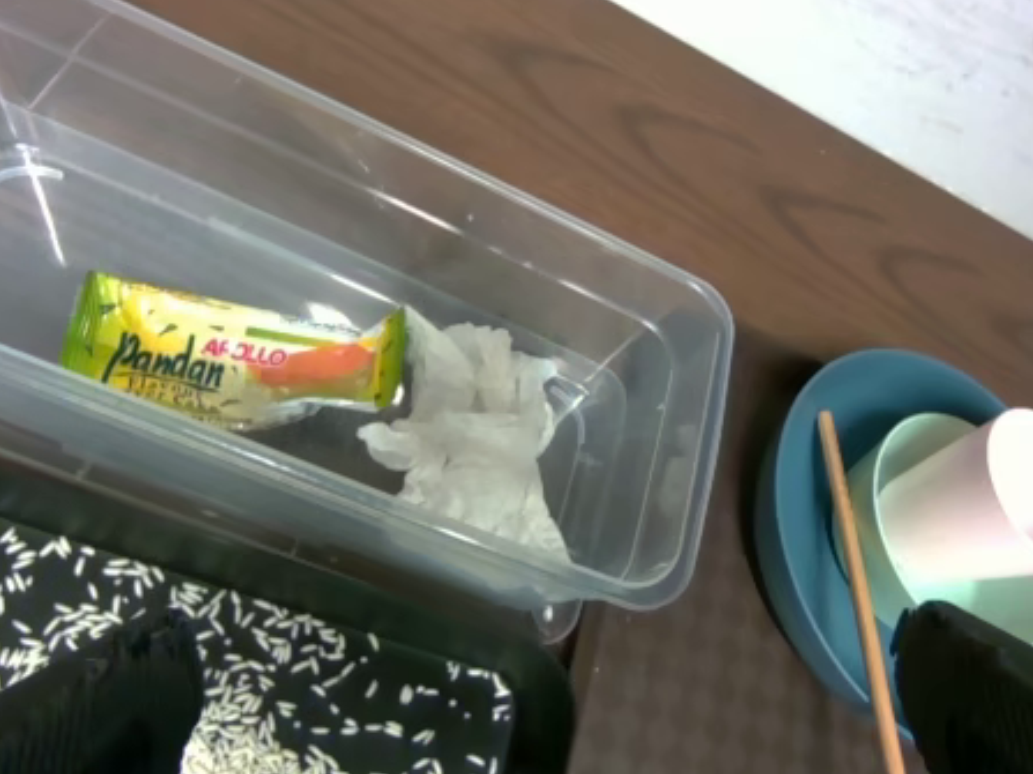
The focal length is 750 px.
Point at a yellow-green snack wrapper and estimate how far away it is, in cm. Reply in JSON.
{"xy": [232, 363], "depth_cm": 31.0}
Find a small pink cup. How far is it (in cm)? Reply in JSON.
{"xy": [997, 514], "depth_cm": 32.2}
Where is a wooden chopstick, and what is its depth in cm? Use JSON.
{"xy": [828, 423], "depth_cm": 40.0}
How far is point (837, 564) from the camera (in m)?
0.39
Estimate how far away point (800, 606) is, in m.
0.32
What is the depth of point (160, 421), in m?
0.21
